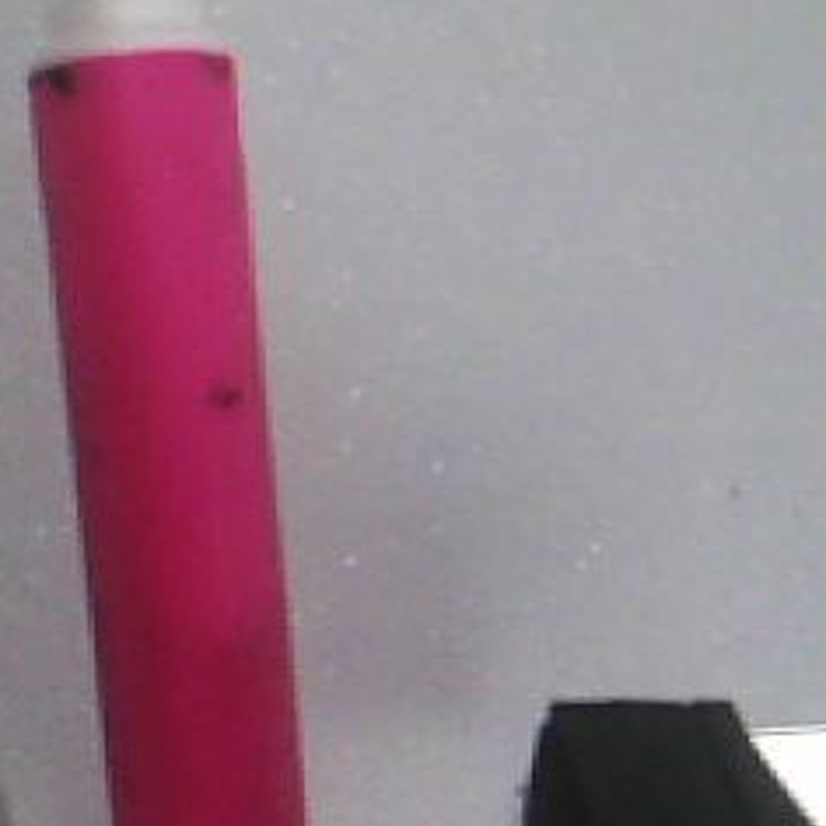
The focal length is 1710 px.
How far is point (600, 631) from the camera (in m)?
0.145
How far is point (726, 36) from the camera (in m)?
0.142
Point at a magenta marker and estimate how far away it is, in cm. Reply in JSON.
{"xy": [134, 106], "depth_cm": 12.3}
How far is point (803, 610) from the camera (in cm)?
14.6
